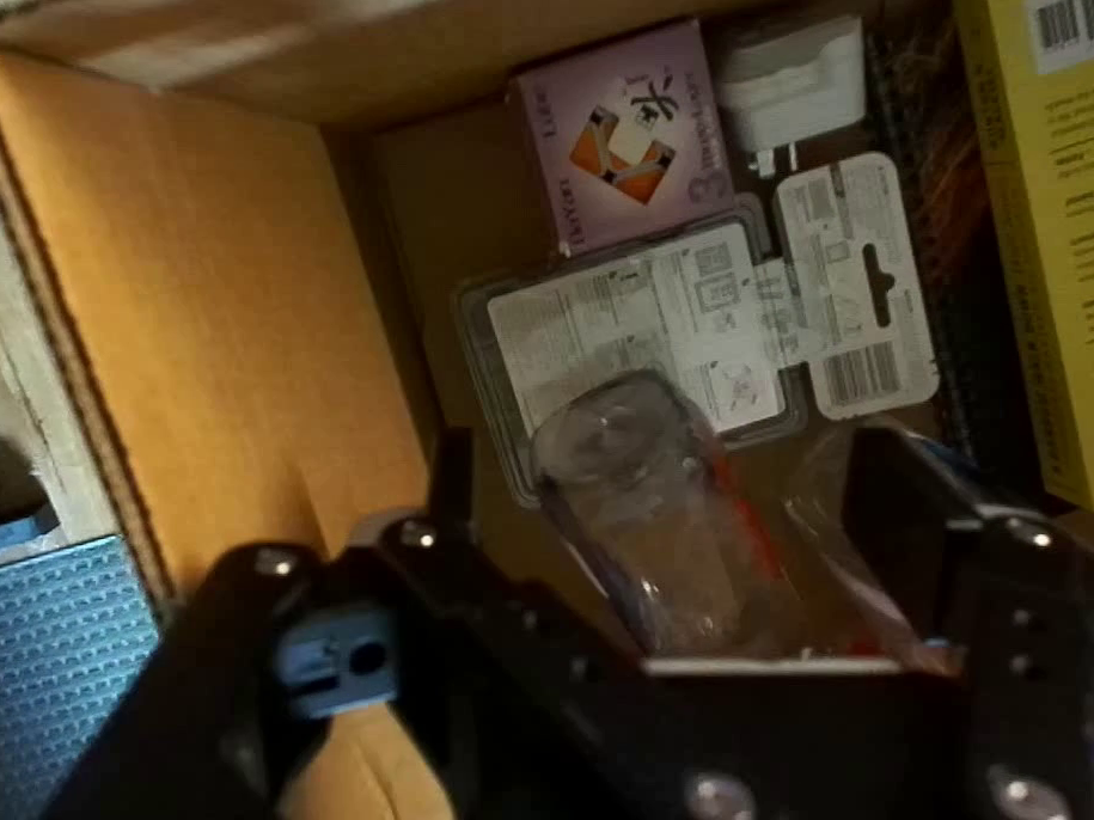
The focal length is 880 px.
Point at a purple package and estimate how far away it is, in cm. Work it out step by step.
Position in the image: (616, 104)
Opposite edges: (603, 47), (654, 232)
Span in the image = √((654 - 603)² + (232 - 47)²) = 192 px
Actual span ≈ 5.9 cm
Distance from the camera = focal length × actual span / span in the image = 880 × 5.9 / 192 = 27.0 cm
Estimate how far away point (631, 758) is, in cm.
7.3
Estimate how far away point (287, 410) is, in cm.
17.7
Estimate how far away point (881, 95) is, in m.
0.315
